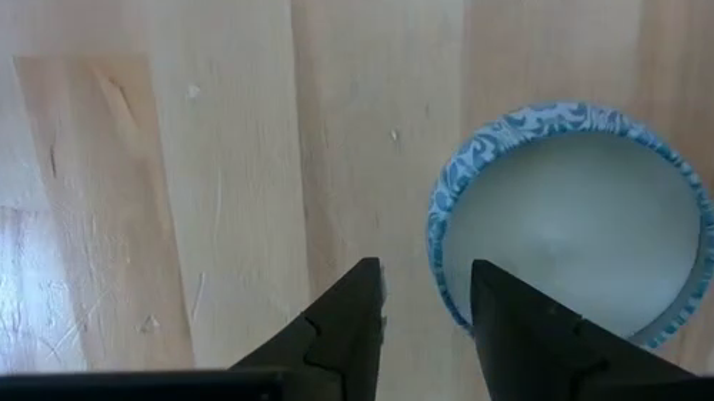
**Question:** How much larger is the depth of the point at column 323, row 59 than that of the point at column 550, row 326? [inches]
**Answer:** 3.2

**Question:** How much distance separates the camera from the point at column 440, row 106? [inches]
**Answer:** 6.0

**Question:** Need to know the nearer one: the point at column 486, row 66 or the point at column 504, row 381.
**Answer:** point at column 504, row 381

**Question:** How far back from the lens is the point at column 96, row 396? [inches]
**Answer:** 1.4

